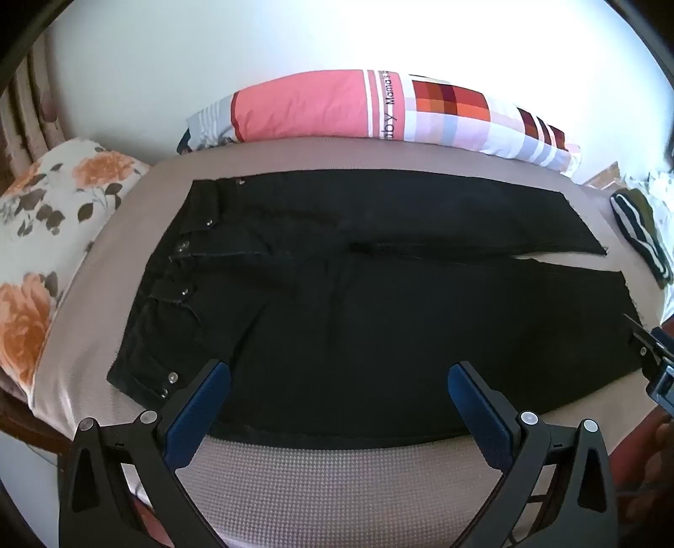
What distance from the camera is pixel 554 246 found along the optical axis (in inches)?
11.75

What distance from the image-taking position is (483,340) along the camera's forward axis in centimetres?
21.7

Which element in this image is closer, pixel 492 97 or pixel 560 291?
pixel 560 291

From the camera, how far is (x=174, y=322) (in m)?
0.221

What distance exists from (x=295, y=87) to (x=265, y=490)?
2.060ft

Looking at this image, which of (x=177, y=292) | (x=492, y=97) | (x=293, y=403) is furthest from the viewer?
(x=492, y=97)

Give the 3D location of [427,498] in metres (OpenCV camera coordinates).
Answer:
(0.068, 0.163, 0.139)

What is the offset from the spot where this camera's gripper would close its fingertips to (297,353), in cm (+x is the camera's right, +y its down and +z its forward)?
(-3.4, 2.4, 8.2)

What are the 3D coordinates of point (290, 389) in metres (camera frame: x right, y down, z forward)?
(-0.038, 0.084, 0.194)

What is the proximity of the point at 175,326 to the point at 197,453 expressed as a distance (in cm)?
12.4

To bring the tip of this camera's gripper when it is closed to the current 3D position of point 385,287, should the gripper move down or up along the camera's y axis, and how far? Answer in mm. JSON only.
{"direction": "up", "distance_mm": 33}

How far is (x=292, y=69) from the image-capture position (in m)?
0.419

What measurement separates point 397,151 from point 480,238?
26.8cm

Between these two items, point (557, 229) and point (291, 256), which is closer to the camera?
point (291, 256)

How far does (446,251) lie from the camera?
11.05 inches

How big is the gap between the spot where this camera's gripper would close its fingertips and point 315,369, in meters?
0.085

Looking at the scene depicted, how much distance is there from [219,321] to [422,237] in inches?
9.29

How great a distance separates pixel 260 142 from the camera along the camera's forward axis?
49.1 centimetres

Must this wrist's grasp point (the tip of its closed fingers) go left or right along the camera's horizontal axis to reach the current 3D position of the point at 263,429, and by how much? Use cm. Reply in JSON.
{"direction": "left", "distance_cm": 5.8}

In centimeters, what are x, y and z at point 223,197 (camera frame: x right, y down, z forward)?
(-17.1, -13.0, 34.4)

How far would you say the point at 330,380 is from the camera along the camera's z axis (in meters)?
0.200

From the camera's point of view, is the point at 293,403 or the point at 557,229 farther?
the point at 557,229

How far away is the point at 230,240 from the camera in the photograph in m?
0.278

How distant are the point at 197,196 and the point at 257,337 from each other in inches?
10.28

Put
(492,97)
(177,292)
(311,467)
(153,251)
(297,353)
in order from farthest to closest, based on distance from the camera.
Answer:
1. (492,97)
2. (153,251)
3. (177,292)
4. (297,353)
5. (311,467)

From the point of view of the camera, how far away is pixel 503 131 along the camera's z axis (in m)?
0.406

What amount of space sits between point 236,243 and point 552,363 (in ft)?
1.226
